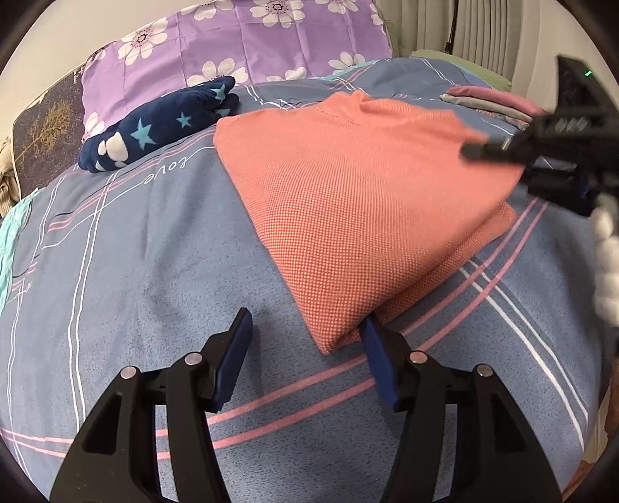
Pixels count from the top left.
> Depth reading at the navy star-patterned garment seen at (163, 124)? If something is missing from the image, reply "absent".
about 29.4 cm
> Where in the image do you see a coral knit garment, and how far from the camera (in centimetres)? If something is missing from the image, reply "absent".
(348, 186), 13.6 cm
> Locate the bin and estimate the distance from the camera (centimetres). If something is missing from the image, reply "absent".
absent
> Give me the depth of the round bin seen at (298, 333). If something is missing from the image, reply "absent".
absent
> Give a pixel on the blue striped bedspread, and its distance along the optical axis in centimetres. If something is missing from the image, reply "absent".
(135, 271), 15.4 cm
> Okay, the point at (254, 436) versus the point at (136, 276): which one's closer to the camera?
the point at (254, 436)
